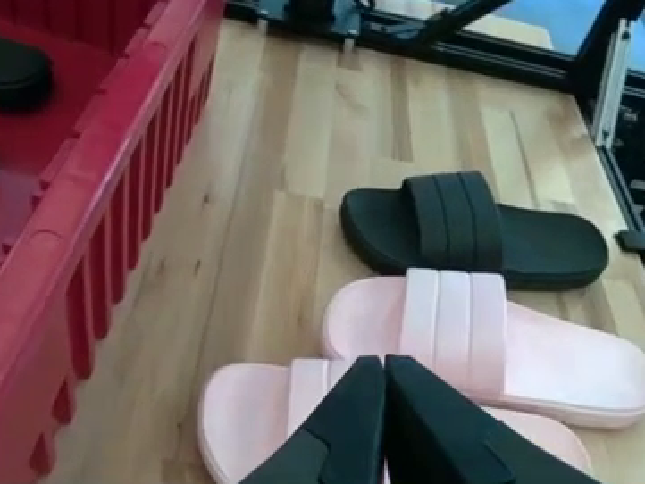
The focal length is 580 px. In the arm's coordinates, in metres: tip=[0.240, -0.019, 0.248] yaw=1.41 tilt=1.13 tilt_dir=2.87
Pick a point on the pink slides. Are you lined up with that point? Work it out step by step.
Pink slides: at (476, 340)
Where the gripper would land if lowered straight down: below the image
Error right in the image ≈ 0.130 m
Error up in the image ≈ 0.179 m
Image right, in the arm's axes = (cos(yaw), sin(yaw)) = (cos(1.41), sin(1.41)) = (0.160, 0.987)
Image up, in the arm's axes = (-sin(yaw), cos(yaw)) = (-0.987, 0.160)
Move = error right * image right + error up * image up = 0.130 * (0.160, 0.987) + 0.179 * (-0.987, 0.160) = (-0.156, 0.157) m
Target = tip + move = (0.240, -0.019) + (-0.156, 0.157) = (0.084, 0.138) m
Distance to move = sqrt((-0.156)^2 + 0.157^2) = 0.221 m
Lined up (within 0.02 m)? 0.221 >= 0.02, so no
